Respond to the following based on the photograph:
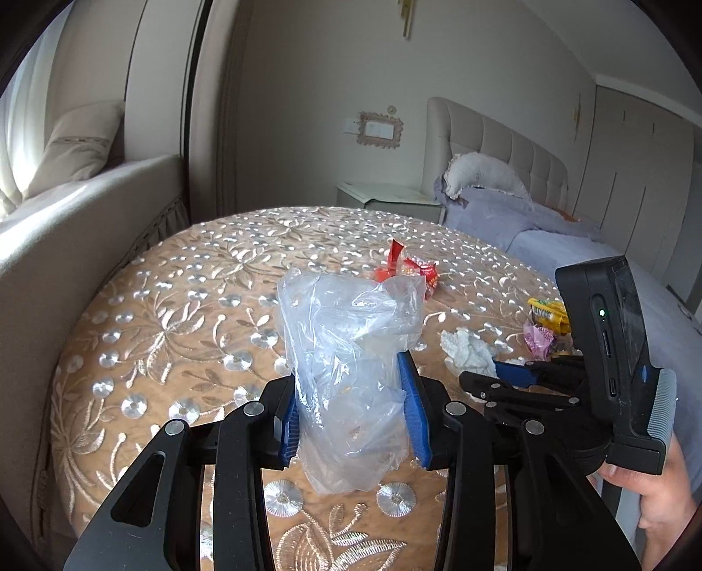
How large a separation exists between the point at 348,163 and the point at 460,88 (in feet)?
3.041

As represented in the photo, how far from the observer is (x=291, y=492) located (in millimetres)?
126

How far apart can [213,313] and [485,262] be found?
0.451 metres

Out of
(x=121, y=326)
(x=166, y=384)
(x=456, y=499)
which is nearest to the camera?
(x=456, y=499)

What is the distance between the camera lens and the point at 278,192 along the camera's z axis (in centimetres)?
131.1

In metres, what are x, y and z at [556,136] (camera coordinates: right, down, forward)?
(1.944, -1.500, 1.677)

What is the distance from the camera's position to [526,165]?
5.405 feet

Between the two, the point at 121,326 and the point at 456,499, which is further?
the point at 121,326

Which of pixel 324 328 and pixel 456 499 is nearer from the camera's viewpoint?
pixel 456 499

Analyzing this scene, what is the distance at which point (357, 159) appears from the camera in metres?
1.364

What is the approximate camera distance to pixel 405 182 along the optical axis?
1.511m

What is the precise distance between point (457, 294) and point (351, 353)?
0.275 m

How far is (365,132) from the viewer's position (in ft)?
4.224

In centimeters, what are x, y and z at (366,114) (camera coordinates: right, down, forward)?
(7.4, -97.0, 122.3)

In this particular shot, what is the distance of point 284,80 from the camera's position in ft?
3.192

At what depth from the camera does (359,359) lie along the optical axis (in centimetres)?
10.6

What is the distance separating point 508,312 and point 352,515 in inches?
12.28

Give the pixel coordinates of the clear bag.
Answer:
[351, 374]
